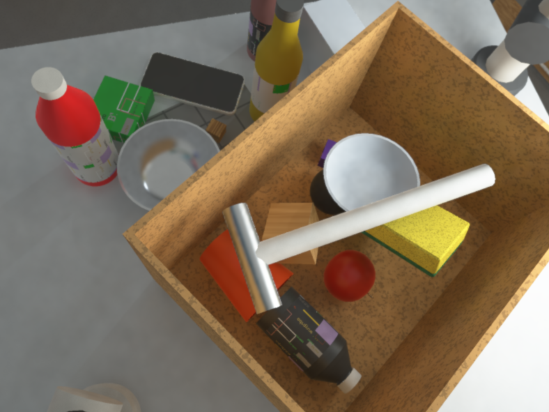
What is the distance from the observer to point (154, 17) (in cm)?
159.7

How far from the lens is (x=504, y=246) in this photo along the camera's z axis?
59.6cm

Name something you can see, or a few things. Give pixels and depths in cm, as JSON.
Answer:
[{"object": "bottle", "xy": [74, 128], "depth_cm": 52.1}, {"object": "box", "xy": [122, 107], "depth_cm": 67.2}, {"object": "sponge", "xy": [422, 238], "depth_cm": 51.4}]

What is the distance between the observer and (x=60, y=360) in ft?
1.918

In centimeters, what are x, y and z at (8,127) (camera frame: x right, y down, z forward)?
(-37.7, -11.2, 67.5)

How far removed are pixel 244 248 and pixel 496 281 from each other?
0.277 metres

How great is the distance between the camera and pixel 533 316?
0.671 metres

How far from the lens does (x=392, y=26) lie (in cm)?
56.9

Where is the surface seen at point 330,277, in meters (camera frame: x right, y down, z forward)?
(0.071, 0.090, 0.602)

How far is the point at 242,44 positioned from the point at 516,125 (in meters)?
0.432

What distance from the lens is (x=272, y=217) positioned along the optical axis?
21.94 inches

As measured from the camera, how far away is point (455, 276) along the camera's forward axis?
0.674m

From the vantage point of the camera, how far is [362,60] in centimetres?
59.3

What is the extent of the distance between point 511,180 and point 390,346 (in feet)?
0.864

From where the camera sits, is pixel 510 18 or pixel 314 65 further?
pixel 510 18

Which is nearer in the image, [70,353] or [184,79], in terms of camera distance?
[70,353]

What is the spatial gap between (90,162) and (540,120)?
524mm

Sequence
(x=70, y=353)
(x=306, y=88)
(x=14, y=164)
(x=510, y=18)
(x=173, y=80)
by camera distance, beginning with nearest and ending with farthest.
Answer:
(x=306, y=88) < (x=70, y=353) < (x=14, y=164) < (x=173, y=80) < (x=510, y=18)
